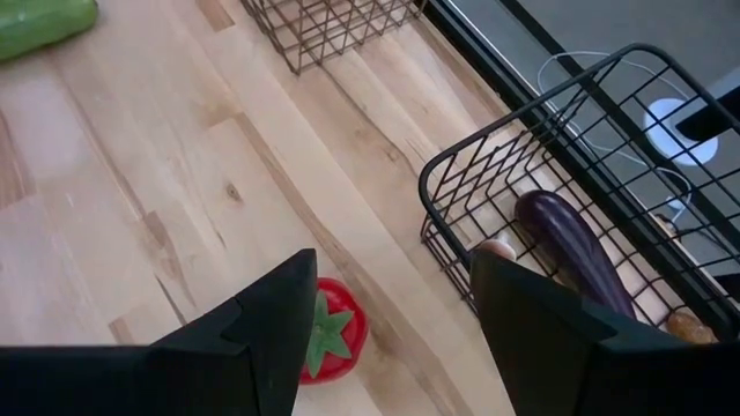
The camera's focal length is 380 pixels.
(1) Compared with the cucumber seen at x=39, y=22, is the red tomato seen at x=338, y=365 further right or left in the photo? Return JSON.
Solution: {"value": "right"}
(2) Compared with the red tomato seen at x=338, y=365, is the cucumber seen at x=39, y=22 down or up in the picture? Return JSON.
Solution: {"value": "up"}
